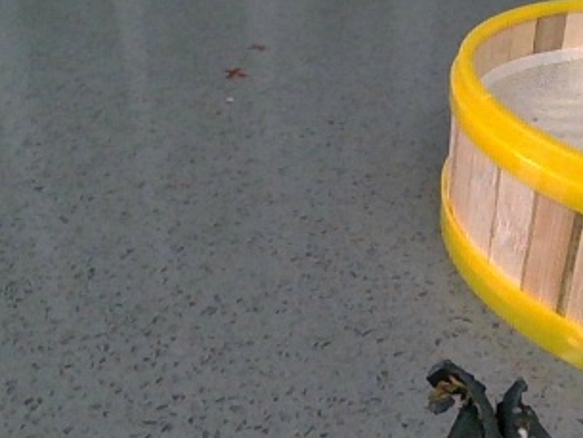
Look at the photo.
Q: From the camera, how far is the point at x=213, y=331?
A: about 250 millimetres
Q: From the camera, how far is the point at x=100, y=73?
A: about 457 millimetres
Q: From the camera, how far is the point at x=448, y=220?
A: about 277 millimetres
Q: From the camera, how far is the point at x=174, y=197?
A: about 328 millimetres
Q: From the camera, how far is the point at x=142, y=127?
A: about 390 millimetres
